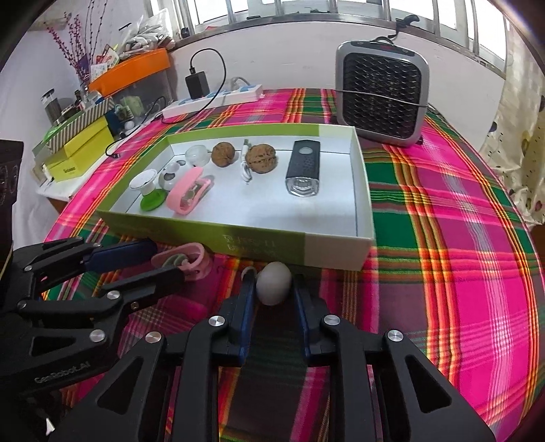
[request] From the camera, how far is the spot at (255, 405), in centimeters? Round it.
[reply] 8 cm or so.
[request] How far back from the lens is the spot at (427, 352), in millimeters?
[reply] Its depth is about 83 mm.
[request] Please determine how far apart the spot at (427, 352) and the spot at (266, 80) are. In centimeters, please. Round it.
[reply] It's about 64 cm.
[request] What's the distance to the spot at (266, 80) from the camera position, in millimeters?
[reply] Close to 478 mm.
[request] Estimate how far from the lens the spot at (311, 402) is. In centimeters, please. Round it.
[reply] About 8 cm.
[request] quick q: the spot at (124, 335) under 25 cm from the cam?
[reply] yes
